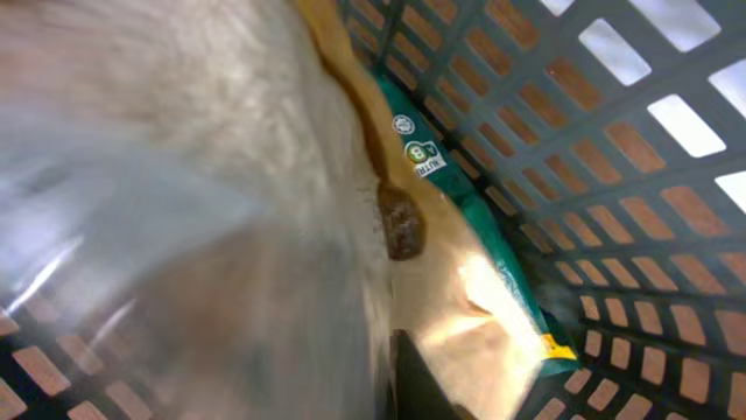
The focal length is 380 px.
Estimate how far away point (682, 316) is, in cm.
19.9
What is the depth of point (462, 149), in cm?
25.0
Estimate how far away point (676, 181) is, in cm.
15.3
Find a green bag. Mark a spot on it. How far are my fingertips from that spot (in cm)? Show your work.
Where the fingertips would meet: at (368, 347), depth ≈ 9.5 cm
Green bag: at (436, 167), depth ≈ 24.8 cm
Forward = object depth - fingertip depth = 24.8 - 9.5 = 15.3 cm
Right of the fingertips ≈ 4.4 cm
Down from the fingertips ≈ -6.2 cm
Straight-line distance = √(forward² + right² + down²) = √(15.3² + 4.4² + (-6.2)²) = 17.1 cm
